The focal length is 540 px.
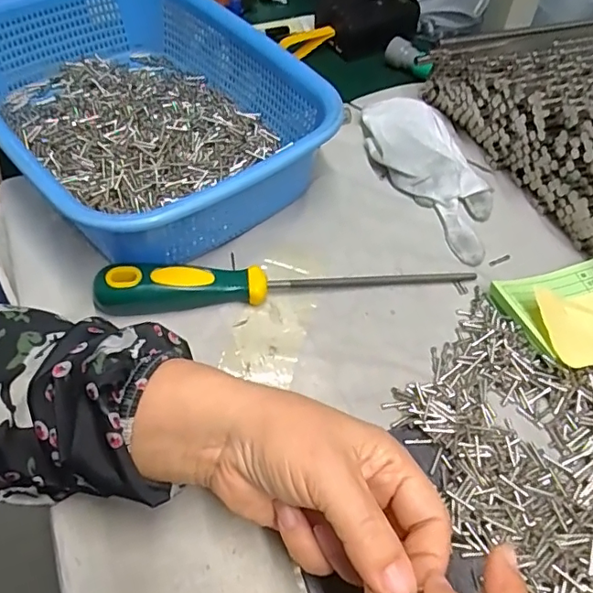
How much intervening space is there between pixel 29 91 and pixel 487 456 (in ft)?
1.50

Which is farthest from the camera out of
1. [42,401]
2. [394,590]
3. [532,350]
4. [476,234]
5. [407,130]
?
[407,130]

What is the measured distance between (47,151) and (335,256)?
0.768ft

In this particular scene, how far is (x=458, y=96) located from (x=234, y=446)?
0.36 meters

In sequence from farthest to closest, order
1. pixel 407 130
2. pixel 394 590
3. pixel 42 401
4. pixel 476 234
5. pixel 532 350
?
1. pixel 407 130
2. pixel 476 234
3. pixel 532 350
4. pixel 42 401
5. pixel 394 590

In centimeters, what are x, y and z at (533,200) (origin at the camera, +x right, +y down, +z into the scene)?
(18.8, -7.6, 42.4)

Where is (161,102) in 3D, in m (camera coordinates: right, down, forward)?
(-0.111, -0.159, 0.438)

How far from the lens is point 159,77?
47.9cm

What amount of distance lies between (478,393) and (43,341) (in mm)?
243

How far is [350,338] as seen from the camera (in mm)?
342

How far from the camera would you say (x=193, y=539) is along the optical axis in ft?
0.88

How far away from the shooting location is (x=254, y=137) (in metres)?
0.43

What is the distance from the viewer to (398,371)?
33.1 cm

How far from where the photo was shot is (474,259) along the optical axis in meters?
0.38

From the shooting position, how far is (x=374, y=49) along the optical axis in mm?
534

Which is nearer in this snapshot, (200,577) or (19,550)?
(200,577)

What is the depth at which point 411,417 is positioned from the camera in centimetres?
31.0

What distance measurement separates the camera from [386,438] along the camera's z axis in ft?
0.77

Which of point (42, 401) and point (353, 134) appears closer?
point (42, 401)

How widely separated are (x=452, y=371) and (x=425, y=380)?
18mm

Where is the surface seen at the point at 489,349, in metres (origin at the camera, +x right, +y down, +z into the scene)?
(0.121, 0.033, 0.336)

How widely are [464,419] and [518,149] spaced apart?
0.769 feet

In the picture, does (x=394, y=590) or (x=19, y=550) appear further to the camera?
(x=19, y=550)
